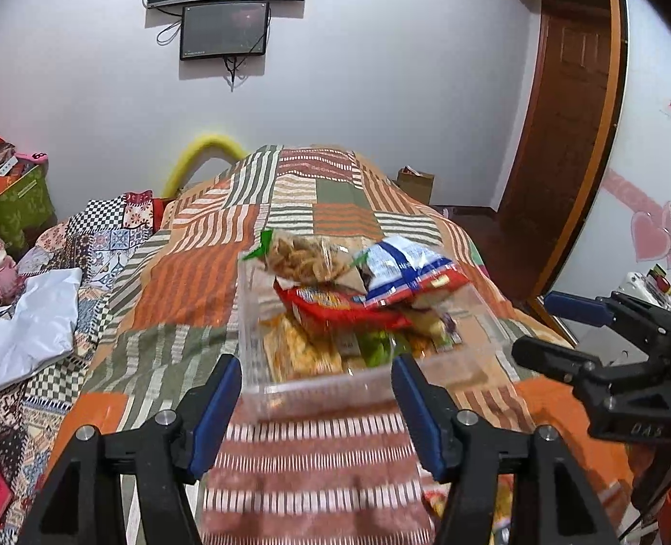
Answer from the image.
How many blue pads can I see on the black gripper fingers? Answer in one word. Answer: Three
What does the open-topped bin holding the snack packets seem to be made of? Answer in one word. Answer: Plastic
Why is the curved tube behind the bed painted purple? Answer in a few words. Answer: It's yellow, not purple.
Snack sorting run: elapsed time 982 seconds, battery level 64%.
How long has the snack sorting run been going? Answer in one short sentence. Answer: The run has been going for 982 seconds.
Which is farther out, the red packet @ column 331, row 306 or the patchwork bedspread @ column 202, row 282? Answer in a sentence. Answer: I'd go with the patchwork bedspread.
